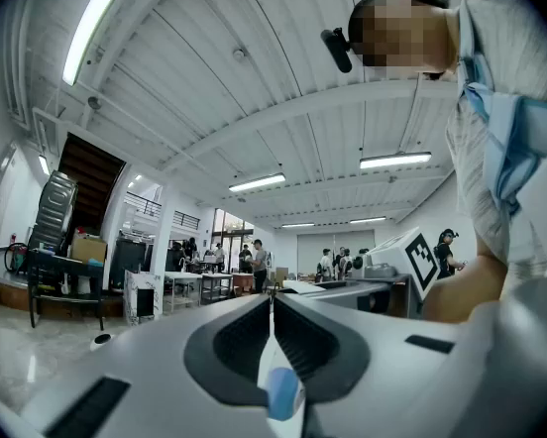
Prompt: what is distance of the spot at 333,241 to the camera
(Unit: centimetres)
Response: About 461 cm.

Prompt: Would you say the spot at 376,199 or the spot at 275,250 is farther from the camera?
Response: Probably the spot at 275,250.

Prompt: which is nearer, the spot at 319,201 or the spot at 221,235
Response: Closer: the spot at 319,201

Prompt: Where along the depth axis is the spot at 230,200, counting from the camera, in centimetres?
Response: Estimated at 412 cm.

